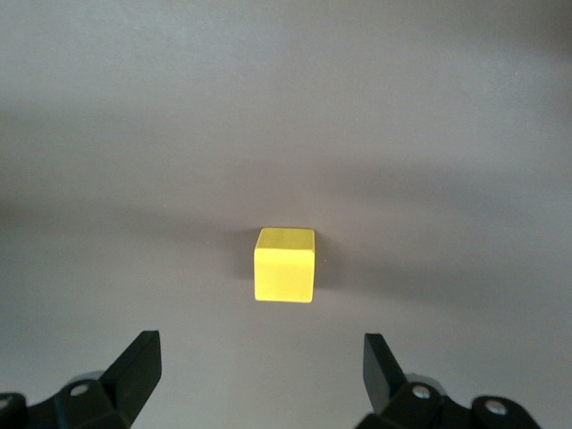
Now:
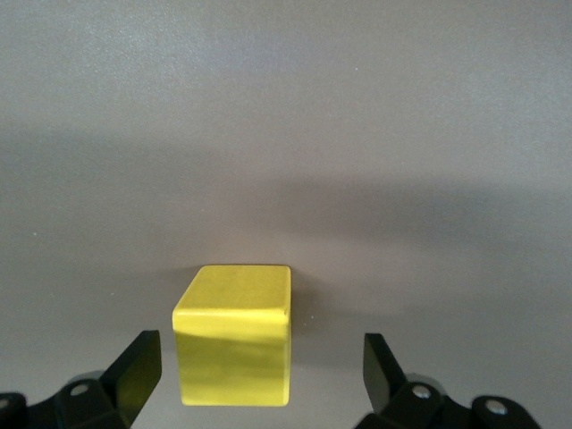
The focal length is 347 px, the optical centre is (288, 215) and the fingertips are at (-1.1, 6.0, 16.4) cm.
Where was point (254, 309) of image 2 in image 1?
[296, 249]
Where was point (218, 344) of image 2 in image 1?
[276, 266]
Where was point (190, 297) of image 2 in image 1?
[261, 242]
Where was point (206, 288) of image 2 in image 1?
[269, 238]
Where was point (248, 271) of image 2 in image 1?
[290, 231]
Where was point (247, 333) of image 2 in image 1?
[292, 261]
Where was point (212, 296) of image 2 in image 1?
[273, 242]
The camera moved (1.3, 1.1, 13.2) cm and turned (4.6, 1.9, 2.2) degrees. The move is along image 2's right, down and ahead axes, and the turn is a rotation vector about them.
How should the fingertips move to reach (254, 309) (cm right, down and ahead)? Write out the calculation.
Same point in image 1: (296, 249)
Lens distortion: small
Without the rotation = (296, 249) rotated by (-4.6, -1.9, -2.2) degrees = (286, 277)
Shift in x = 286 − 254 = 32 px
Pixels from centre = 286 − 288 = -2 px
Depth = (focal length × move right − pixels from centre × move ahead) / shift = (347 × 1.3 − (-2) × 13.2) / 32 = (451.1 − (-26.4)) / 32 = 477.5 / 32 = 14.9 cm
Right of the camera = (x − centre x) × depth / focal length = (254 − 288) × 14.9 / 347 = -1.5 cm
Down from the camera = (y − centre y) × depth / focal length = (309 − 215) × 14.9 / 347 = 4.0 cm
Offset = (right, down, depth) − fingertips = (-1.5, 4.0, 14.9) − (-1.1, 6.0, 16.4) = (-0.4, -2.0, -1.5) cm
Between the fingers? no
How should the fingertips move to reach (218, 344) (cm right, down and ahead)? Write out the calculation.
Same point in image 1: (276, 266)
Lens distortion: small
Without the rotation = (276, 266) rotated by (-4.6, -1.9, -2.2) degrees = (267, 296)
Shift in x = 267 − 218 = 49 px
Pixels from centre = 267 − 288 = -21 px
Depth = (focal length × move right − pixels from centre × move ahead) / shift = (347 × 1.3 − (-21) × 13.2) / 49 = (451.1 − (-277.2)) / 49 = 728.3 / 49 = 14.9 cm
Right of the camera = (x − centre x) × depth / focal length = (218 − 288) × 14.9 / 347 = -3.0 cm
Down from the camera = (y − centre y) × depth / focal length = (344 − 215) × 14.9 / 347 = 5.5 cm
Offset = (right, down, depth) − fingertips = (-3.0, 5.5, 14.9) − (-1.1, 6.0, 16.4) = (-1.9, -0.5, -1.5) cm
Between the fingers? yes
